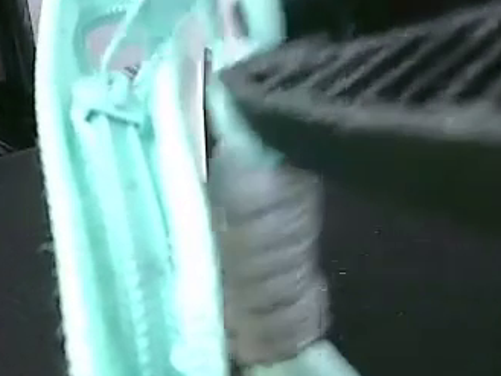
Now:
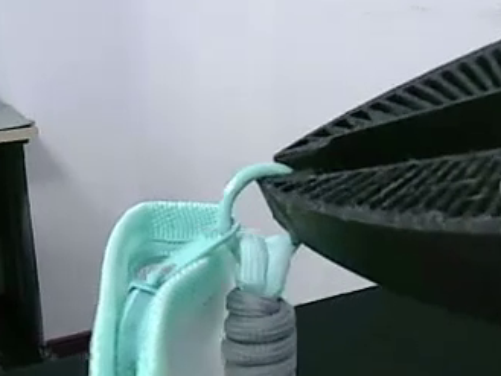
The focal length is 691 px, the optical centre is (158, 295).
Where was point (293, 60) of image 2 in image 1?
out of view
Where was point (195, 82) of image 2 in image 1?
out of view
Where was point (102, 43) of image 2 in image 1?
out of view
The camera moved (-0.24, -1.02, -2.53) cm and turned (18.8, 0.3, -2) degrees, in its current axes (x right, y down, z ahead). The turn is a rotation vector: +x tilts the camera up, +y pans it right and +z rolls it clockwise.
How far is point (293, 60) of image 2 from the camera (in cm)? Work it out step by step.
Same point in image 1: out of view, so can't triangulate
Depth ≈ 108.2 cm
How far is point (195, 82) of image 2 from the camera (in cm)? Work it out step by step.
Same point in image 1: out of view, so can't triangulate
Depth ≈ 137.1 cm
